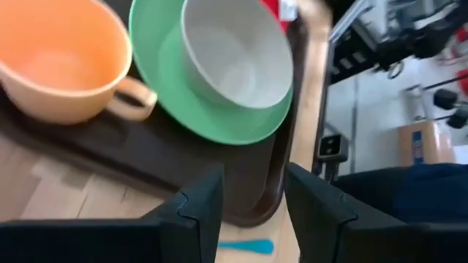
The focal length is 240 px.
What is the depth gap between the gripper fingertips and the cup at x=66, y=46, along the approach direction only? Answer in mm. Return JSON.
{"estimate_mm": 139}
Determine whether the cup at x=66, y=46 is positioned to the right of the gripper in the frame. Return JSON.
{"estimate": false}
